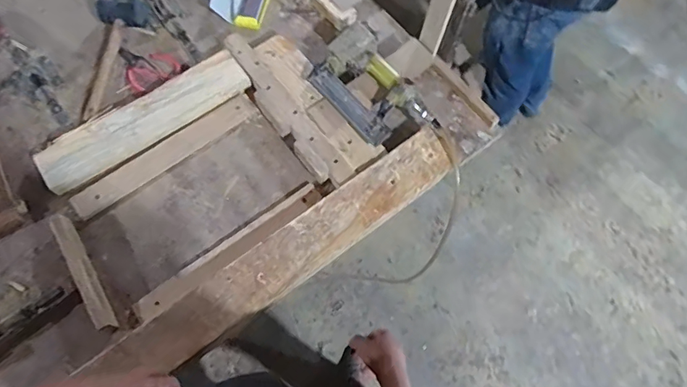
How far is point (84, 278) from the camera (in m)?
0.80
